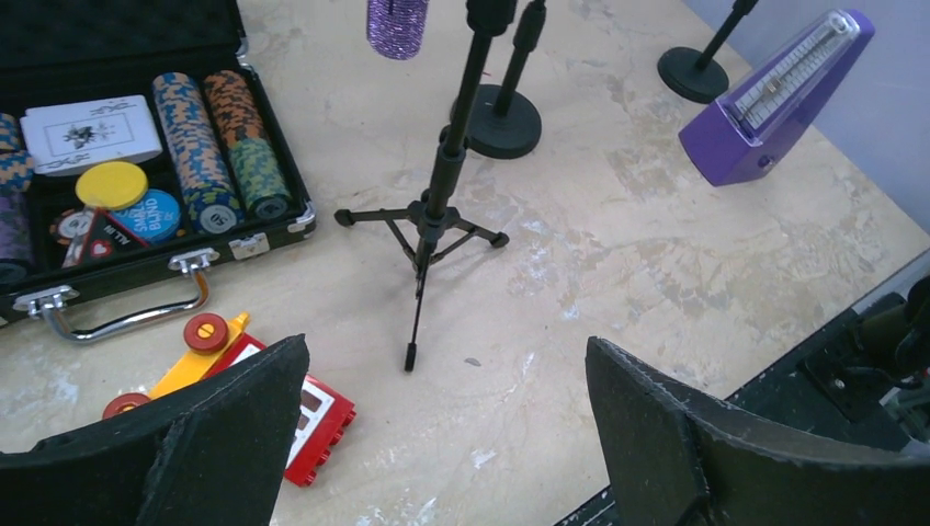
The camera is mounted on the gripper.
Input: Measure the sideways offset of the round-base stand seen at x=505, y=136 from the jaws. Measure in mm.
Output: 46 right
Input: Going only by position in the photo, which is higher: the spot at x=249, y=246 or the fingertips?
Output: The spot at x=249, y=246.
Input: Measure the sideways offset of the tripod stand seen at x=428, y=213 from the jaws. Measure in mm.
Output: 24 left
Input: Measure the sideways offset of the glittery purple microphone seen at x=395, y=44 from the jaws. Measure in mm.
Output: 42 left
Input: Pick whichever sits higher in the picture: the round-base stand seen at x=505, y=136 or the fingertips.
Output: The round-base stand seen at x=505, y=136.
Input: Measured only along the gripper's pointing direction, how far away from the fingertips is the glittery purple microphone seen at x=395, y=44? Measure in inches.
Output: 9.2
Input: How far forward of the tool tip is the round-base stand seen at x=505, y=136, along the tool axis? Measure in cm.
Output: 38.6
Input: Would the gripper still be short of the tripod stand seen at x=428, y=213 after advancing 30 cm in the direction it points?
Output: Nope.
